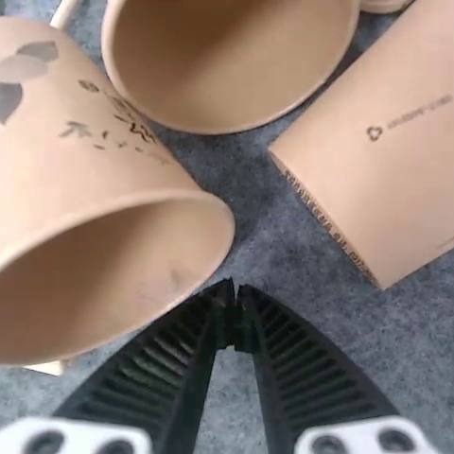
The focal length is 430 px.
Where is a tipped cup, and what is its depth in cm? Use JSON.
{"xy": [78, 247], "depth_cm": 15.2}
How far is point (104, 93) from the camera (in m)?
0.121
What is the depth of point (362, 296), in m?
0.146
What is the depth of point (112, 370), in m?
0.091
